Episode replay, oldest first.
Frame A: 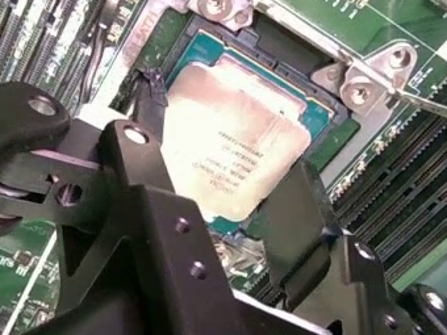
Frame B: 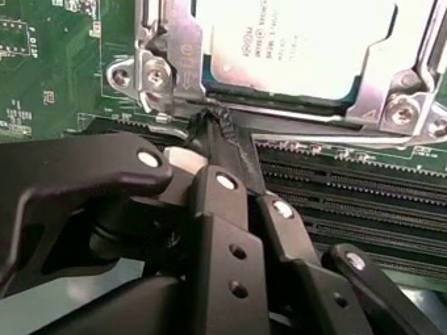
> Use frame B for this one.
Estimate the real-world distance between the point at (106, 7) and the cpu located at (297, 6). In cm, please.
approx. 5.5 centimetres
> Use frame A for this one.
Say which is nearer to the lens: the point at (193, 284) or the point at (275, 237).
the point at (193, 284)
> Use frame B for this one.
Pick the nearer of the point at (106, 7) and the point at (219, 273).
the point at (219, 273)
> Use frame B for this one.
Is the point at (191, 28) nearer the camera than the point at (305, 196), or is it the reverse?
the point at (191, 28)
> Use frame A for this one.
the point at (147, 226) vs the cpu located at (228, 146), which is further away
the cpu located at (228, 146)
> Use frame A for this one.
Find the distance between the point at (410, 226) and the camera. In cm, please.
approx. 17.6 centimetres
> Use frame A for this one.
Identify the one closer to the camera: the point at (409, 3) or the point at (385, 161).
the point at (409, 3)
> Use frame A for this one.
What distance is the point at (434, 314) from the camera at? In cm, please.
approx. 11.4 centimetres
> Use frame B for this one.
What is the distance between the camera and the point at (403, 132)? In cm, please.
approx. 15.2 centimetres
